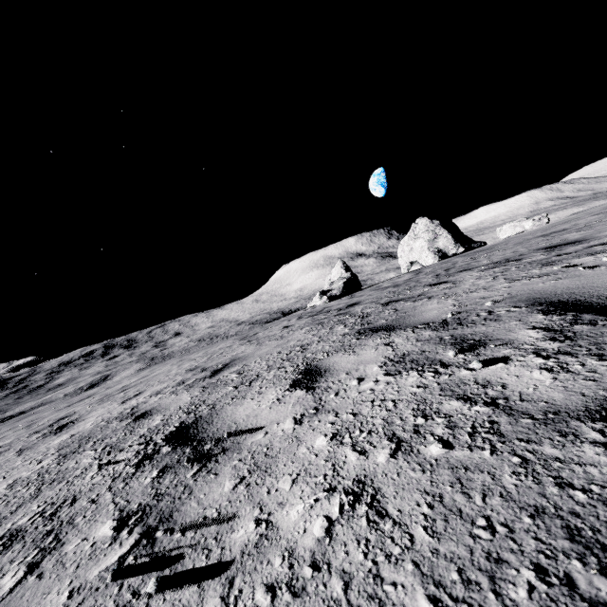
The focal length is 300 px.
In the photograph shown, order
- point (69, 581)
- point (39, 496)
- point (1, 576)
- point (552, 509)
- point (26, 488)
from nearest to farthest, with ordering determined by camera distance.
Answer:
point (552, 509) → point (69, 581) → point (1, 576) → point (39, 496) → point (26, 488)

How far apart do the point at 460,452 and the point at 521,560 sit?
393 mm

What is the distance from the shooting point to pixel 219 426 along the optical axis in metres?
2.18

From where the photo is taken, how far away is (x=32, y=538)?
5.01ft

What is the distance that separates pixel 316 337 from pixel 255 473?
9.80ft

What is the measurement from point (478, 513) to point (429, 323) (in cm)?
212

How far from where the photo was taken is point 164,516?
1330mm

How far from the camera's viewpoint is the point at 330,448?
1384 mm

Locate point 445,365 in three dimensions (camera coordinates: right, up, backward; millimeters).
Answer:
(837, -367, -1791)

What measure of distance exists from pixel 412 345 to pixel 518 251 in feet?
18.6

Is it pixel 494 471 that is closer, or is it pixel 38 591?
pixel 494 471

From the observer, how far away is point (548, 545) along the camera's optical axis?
2.23ft

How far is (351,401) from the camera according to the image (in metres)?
1.78

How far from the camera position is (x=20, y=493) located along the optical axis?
2.21 meters

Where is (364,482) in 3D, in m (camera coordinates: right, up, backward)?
(0.22, -0.64, -1.09)

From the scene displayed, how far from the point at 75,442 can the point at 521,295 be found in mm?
4626

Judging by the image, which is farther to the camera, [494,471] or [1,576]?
[1,576]

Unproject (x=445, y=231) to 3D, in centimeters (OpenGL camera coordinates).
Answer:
(1441, 728, -3084)

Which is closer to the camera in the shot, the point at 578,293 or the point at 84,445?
the point at 578,293

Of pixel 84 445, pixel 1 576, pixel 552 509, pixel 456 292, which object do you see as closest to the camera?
pixel 552 509

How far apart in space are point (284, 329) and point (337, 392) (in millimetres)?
5840

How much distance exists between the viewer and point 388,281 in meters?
16.0

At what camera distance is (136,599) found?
0.95m
